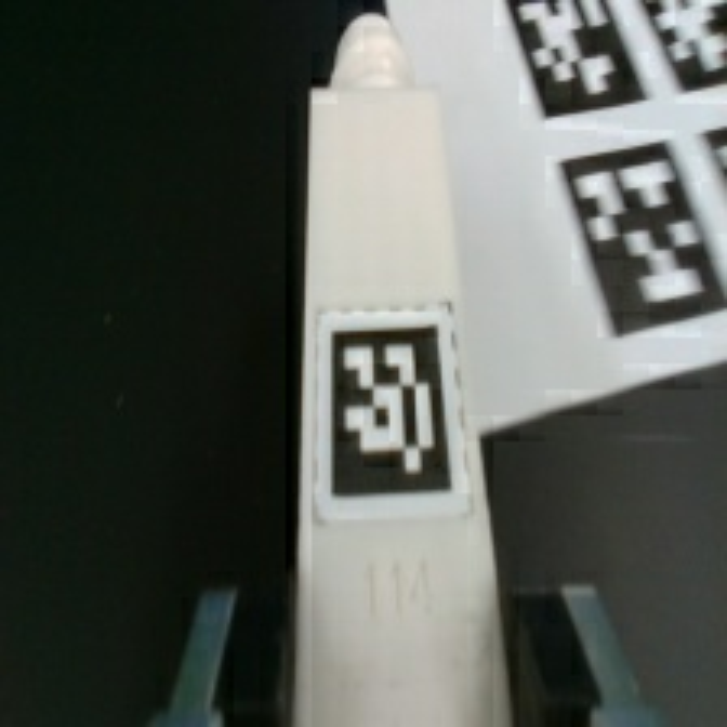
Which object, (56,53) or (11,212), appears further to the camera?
(56,53)

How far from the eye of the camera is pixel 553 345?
16.9cm

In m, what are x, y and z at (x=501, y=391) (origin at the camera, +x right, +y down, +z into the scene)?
(0.042, 0.006, 0.163)

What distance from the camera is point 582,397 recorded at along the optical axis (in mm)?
163

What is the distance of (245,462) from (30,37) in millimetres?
154

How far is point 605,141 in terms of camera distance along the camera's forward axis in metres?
0.201

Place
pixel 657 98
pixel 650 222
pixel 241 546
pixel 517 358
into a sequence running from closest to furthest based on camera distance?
pixel 241 546
pixel 517 358
pixel 650 222
pixel 657 98

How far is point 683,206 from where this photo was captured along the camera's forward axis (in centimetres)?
19.0

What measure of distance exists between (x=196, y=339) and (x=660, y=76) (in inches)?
7.65

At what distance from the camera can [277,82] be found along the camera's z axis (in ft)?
0.684

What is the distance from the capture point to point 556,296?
0.176m

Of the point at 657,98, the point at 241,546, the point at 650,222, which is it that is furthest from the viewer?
the point at 657,98

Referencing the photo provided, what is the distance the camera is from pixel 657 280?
0.179m

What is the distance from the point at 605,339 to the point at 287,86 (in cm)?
13.1

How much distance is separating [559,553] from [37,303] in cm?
17.1

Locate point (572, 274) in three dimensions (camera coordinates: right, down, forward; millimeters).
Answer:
(71, -16, 179)

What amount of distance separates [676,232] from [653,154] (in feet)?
0.075

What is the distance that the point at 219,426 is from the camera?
6.19 inches

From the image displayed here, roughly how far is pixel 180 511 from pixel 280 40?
0.123 metres

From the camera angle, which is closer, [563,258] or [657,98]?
[563,258]

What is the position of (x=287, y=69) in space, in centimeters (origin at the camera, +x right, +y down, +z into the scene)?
(-3.4, -6.7, 21.2)

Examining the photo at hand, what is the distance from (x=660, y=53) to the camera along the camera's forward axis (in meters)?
0.220

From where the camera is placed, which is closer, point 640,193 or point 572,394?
point 572,394
